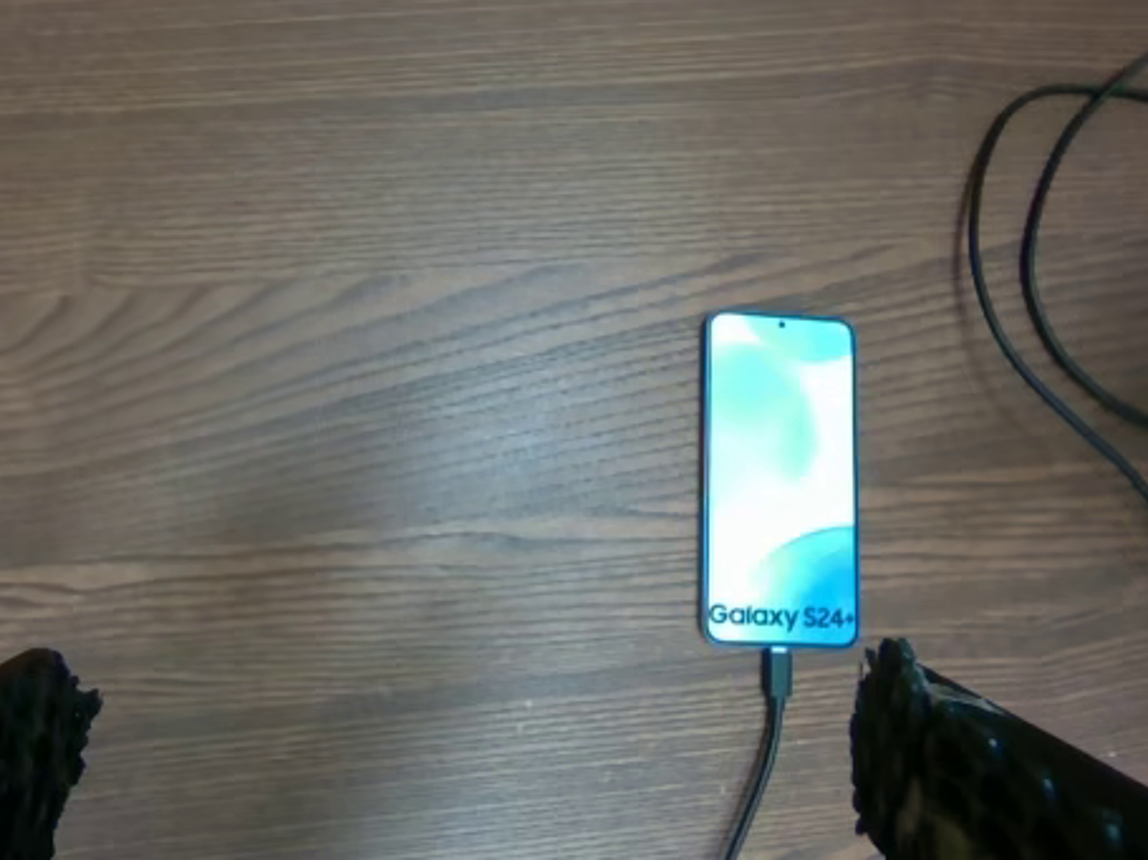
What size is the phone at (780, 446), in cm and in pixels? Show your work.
Physical size ≈ 15.6 cm
Endpoints: (780, 316), (780, 644)
Size in the image = 644 - 316 = 328 px
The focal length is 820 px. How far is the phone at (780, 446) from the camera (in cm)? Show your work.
Distance = focal length · physical size / size in the image = 820 · 15.6 / 328 = 39.0 cm
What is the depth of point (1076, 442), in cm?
41.6
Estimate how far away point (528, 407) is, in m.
0.39
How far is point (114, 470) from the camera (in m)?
0.37
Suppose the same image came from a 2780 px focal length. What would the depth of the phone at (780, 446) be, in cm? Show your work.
Distance = focal length · physical size / size in the image = 2780 · 15.6 / 328 = 132.2 cm
